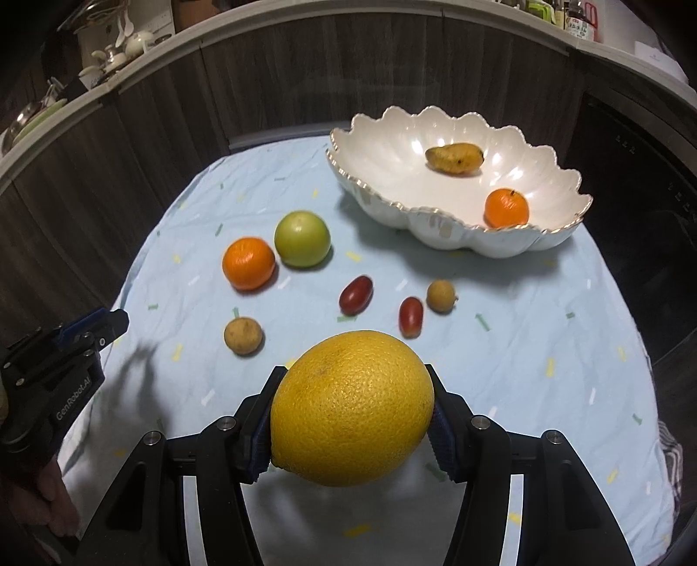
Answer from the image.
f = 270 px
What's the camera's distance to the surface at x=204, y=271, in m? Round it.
0.23 metres
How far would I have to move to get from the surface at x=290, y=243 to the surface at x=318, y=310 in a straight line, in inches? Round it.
2 inches
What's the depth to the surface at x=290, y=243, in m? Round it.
0.20 metres
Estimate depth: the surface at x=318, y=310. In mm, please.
201 millimetres
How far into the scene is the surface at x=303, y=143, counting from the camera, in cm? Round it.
39 centimetres
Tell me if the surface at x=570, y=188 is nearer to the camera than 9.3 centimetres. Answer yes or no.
no
